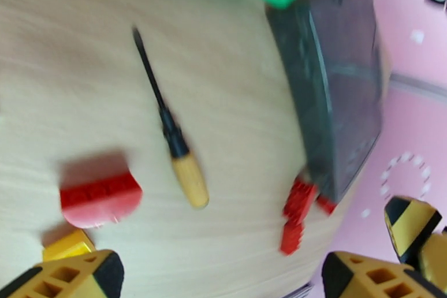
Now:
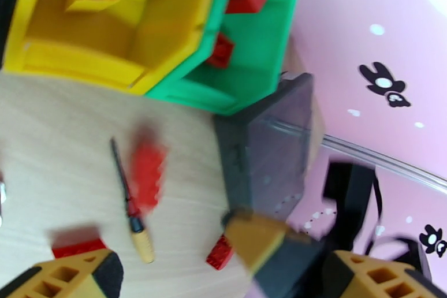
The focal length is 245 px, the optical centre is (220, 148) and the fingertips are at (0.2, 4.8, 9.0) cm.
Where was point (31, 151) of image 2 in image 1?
[30, 54]
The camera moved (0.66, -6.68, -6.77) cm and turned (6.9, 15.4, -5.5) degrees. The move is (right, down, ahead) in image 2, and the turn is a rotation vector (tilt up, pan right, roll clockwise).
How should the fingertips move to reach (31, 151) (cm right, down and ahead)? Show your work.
In image 1: (30, 54)
Lens distortion: too large to triangulate
Depth ≈ 15.0 cm
Right of the camera ≈ -15.4 cm
Down from the camera ≈ 0.2 cm
Offset = (right, down, depth) - fingertips = (-15.4, 0.2, 15.0) - (0.2, 4.8, 9.0) = (-15.6, -4.6, 6.0) cm
Between the fingers? no
